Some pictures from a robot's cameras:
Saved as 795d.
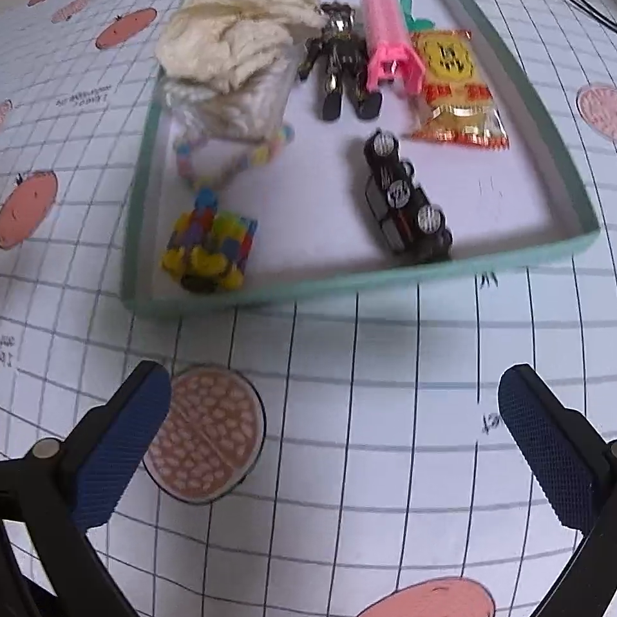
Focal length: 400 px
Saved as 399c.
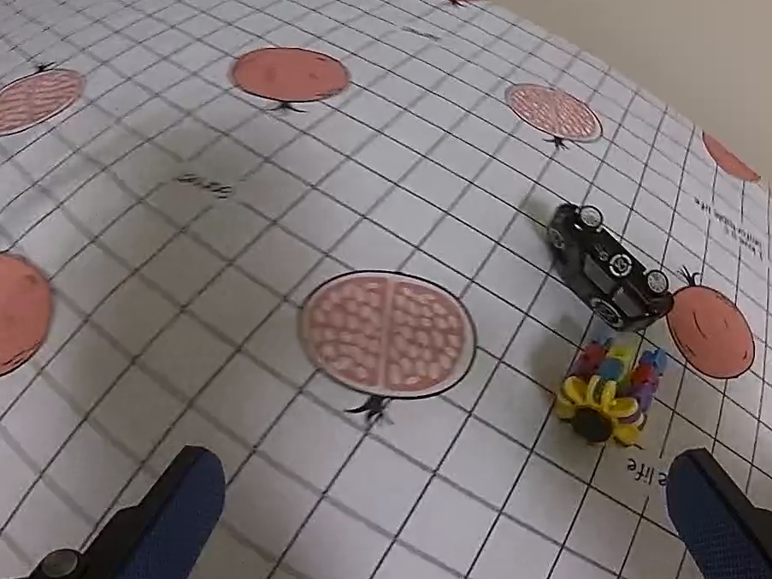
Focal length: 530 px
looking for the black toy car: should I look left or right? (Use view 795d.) right
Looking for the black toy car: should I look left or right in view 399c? right
